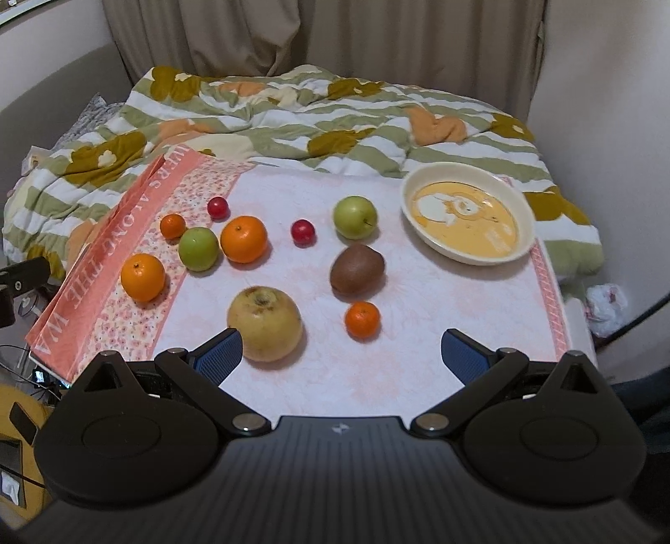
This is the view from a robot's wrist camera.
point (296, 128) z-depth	90.9 cm.
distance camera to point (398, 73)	131.0 cm.
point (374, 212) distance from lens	37.4 cm.
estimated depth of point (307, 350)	30.2 cm.
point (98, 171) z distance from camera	79.7 cm.
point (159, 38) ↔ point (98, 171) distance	90.1 cm.
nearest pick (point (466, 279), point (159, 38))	Point (466, 279).
